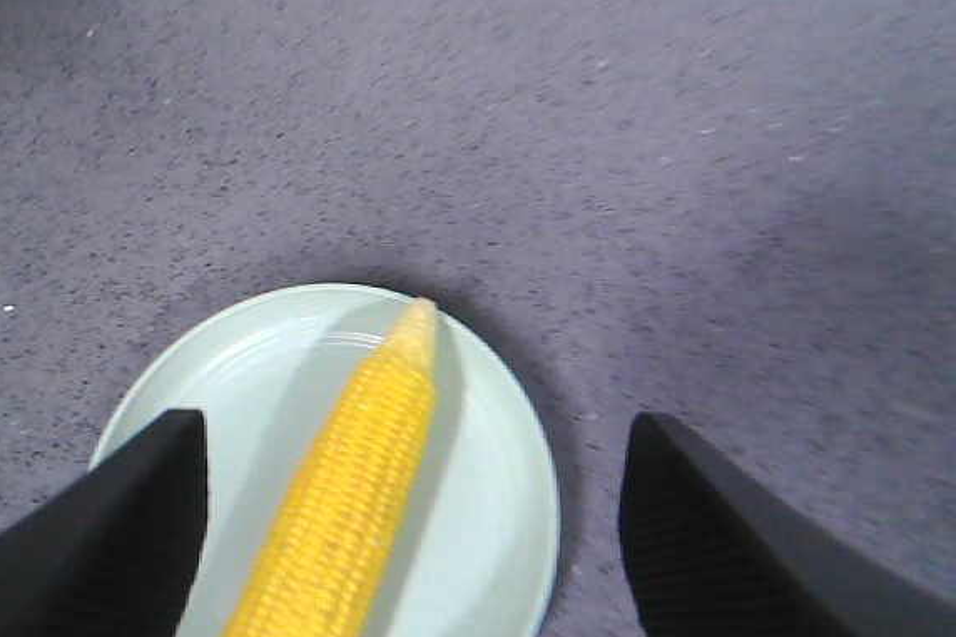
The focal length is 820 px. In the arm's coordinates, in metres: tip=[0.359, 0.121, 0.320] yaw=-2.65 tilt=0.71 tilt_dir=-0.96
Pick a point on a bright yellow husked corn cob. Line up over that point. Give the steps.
Bright yellow husked corn cob: pixel (293, 632)
Spot straight below the gripper: (469, 525)
Gap right in the image ≈ -0.062 m
Gap up in the image ≈ -0.038 m
Image right, in the arm's axes = (cos(yaw), sin(yaw)) = (cos(-2.65), sin(-2.65)) = (-0.882, -0.472)
Image up, in the arm's axes = (-sin(yaw), cos(yaw)) = (0.472, -0.882)
Move = gap right × image right + gap up × image up = -0.062 × (-0.882, -0.472) + (-0.038) × (0.472, -0.882) = (0.037, 0.063) m
New position = tip + move = (0.359, 0.121) + (0.037, 0.063) = (0.396, 0.184) m
Length of the move = √(0.037² + 0.063²) = 0.073 m
Lined up before the move (within 0.02 m)? 0.073 ≥ 0.02, so no
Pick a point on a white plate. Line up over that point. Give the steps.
White plate: pixel (266, 365)
Spot straight below the gripper: (469, 525)
Gap right in the image ≈ -0.092 m
Gap up in the image ≈ 0.068 m
Image right, in the arm's axes = (cos(yaw), sin(yaw)) = (cos(-2.65), sin(-2.65)) = (-0.882, -0.472)
Image up, in the arm's axes = (-sin(yaw), cos(yaw)) = (0.472, -0.882)
Move = gap right × image right + gap up × image up = -0.092 × (-0.882, -0.472) + 0.068 × (0.472, -0.882) = (0.113, -0.017) m
New position = tip + move = (0.359, 0.121) + (0.113, -0.017) = (0.472, 0.104) m
Length of the move = √(0.113² + (-0.017)²) = 0.114 m
Lined up before the move (within 0.02 m)? 0.114 ≥ 0.02, so no
